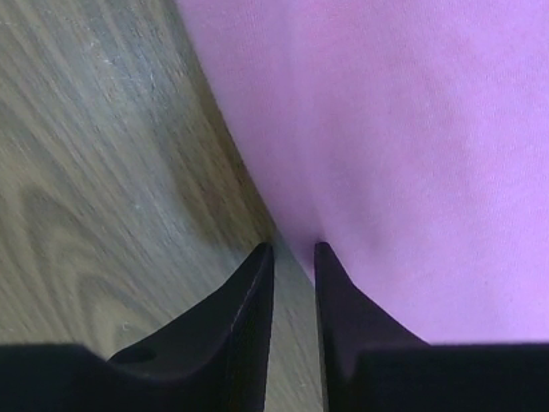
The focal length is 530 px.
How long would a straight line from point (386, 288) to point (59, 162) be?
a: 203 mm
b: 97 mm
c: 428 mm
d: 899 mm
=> b
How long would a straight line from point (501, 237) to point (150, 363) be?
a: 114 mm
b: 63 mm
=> a
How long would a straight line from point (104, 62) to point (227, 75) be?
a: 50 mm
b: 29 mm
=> b
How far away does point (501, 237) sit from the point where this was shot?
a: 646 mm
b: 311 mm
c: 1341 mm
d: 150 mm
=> d
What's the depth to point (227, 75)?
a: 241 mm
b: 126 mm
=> b
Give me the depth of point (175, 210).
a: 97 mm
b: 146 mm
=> b
